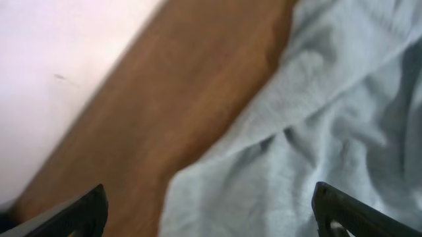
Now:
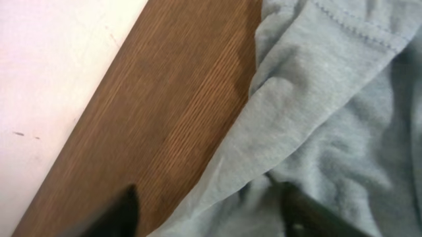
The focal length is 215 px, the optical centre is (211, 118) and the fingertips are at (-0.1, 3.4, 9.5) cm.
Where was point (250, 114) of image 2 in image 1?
[281, 80]
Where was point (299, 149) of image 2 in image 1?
[319, 110]
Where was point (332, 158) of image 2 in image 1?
[344, 121]
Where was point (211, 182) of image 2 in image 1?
[243, 130]
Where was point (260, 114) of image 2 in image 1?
[290, 80]
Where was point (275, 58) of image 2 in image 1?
[311, 33]
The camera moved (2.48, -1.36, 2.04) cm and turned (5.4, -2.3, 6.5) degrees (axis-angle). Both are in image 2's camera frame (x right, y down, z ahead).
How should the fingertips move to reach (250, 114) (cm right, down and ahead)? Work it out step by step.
Match in image 1: (281, 80)
Lens distortion: small
Corrected for the turn = (281, 80) rotated by (-5.4, 2.3, -6.5) degrees = (286, 92)
Shift in x = 286 - 250 = 36 px
Pixels from centre = 286 - 211 = 75 px
Depth = (focal length * move right - pixels from centre * move ahead) / shift = (215 * 2.48 - 75 * 2.04) / 36 = (533.2 - 153) / 36 = 380.2 / 36 = 10.6 cm
Right of the camera = (x - centre x) * depth / focal length = (250 - 211) * 10.6 / 215 = 1.9 cm
Down from the camera = (y - centre y) * depth / focal length = (114 - 118) * 10.6 / 215 = -0.2 cm
Offset = (right, down, depth) - fingertips = (1.9, -0.2, 10.6) - (-0.1, 3.4, 9.5) = (2.0, -3.6, 1.1) cm
If I closed now, would that point be between the fingertips? no
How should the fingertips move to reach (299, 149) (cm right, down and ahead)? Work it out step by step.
Match in image 1: (319, 110)
Lens distortion: small
Corrected for the turn = (319, 110) rotated by (-5.4, 2.3, -6.5) degrees = (329, 117)
Shift in y = 117 - 149 = -32 px
Pixels from centre = 117 - 118 = -1 px
Depth = (focal length * move down - pixels from centre * move ahead) / shift = (215 * (-1.36) - (-1) * 2.04) / (-32) = (-292.4 - (-2.04)) / (-32) = -290.36 / (-32) = 9.1 cm
Right of the camera = (x - centre x) * depth / focal length = (299 - 211) * 9.1 / 215 = 3.7 cm
Down from the camera = (y - centre y) * depth / focal length = (149 - 118) * 9.1 / 215 = 1.3 cm
Offset = (right, down, depth) - fingertips = (3.7, 1.3, 9.1) - (-0.1, 3.4, 9.5) = (3.8, -2.1, -0.4) cm
If I closed now, would that point be between the fingertips? no
